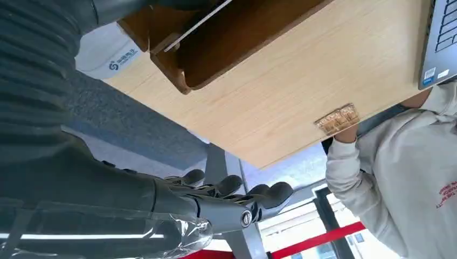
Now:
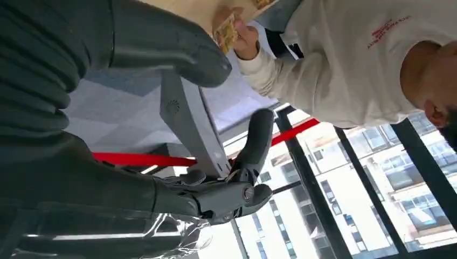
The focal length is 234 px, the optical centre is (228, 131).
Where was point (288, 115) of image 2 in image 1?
[327, 197]
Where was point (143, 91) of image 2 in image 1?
[184, 166]
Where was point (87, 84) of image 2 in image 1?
[135, 157]
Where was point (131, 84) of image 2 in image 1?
[175, 158]
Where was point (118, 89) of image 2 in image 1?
[162, 162]
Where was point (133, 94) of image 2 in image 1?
[174, 167]
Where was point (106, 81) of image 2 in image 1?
[153, 154]
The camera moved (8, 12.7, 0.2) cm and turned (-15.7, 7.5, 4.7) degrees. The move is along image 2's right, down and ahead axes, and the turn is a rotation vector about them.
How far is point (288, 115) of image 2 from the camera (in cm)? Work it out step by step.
Match in image 1: (327, 197)
Lens distortion: small
Without the rotation = (327, 197) rotated by (15.7, -7.5, -4.7) degrees = (292, 123)
Shift in y = 123 - 115 = 8 px, too small to triangulate
Estimated depth ~ 374.7 cm
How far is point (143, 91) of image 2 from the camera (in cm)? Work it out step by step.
Match in image 1: (184, 166)
Lens distortion: small
Without the rotation = (184, 166) rotated by (15.7, -7.5, -4.7) degrees = (152, 106)
Shift in y = 106 - 91 = 15 px
Pixels from centre = 106 - 131 = -25 px
Depth = (focal length * move down - pixels from centre * move ahead) / shift = (234 * 12.7 - (-25) * 0.2) / 15 = (2971.8 - (-5)) / 15 = 2976.8 / 15 = 198.5 cm
